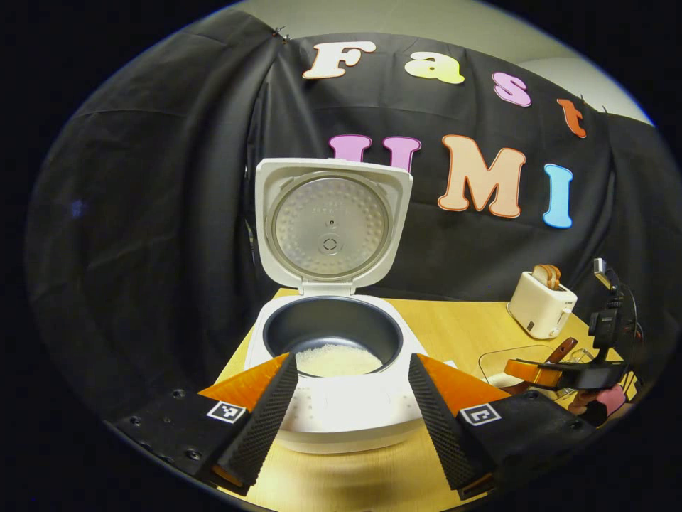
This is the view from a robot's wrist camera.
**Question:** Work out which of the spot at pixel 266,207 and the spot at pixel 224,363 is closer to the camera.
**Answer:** The spot at pixel 266,207.

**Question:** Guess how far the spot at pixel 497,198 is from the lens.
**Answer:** 617 mm.

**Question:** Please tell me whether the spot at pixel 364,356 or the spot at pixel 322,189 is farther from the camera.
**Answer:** The spot at pixel 364,356.

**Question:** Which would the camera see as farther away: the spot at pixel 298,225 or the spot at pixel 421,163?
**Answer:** The spot at pixel 421,163.

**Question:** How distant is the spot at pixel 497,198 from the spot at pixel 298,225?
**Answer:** 678 mm.

